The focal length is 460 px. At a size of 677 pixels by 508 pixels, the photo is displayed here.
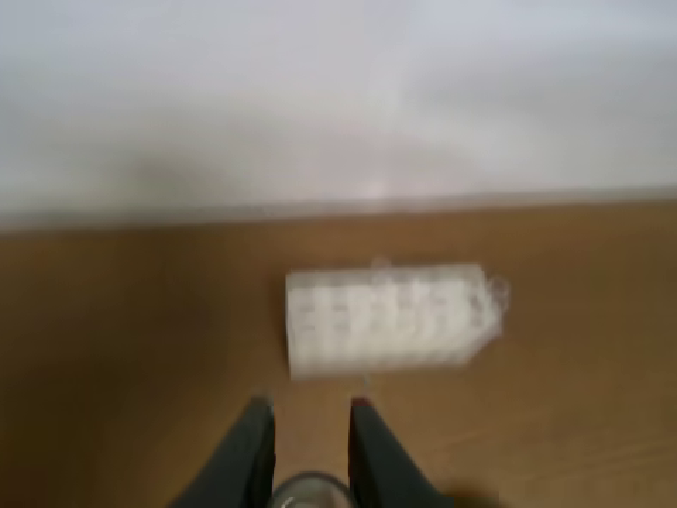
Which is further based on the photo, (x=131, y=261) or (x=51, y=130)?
(x=131, y=261)

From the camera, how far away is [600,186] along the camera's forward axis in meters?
0.593

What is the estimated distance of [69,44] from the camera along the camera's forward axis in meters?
0.338

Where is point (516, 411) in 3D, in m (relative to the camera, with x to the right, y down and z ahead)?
(0.166, 0.147, 0.437)

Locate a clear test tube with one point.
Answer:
(312,490)

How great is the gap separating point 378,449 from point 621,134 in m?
0.569

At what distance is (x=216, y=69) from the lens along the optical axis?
1.246 ft

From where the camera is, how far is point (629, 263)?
0.539 m

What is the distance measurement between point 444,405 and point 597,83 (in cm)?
34.1

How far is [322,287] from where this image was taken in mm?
377

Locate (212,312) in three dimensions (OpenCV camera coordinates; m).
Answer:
(-0.126, 0.058, 0.446)

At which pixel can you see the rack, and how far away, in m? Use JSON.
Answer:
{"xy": [392, 318], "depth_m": 0.406}

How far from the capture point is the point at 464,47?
1.307 feet

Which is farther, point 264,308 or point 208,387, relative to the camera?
point 264,308

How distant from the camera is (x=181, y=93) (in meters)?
0.396

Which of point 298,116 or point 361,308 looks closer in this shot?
point 361,308

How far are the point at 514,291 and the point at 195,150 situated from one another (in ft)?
1.203

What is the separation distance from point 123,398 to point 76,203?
0.228 meters

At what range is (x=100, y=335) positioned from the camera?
0.421 m
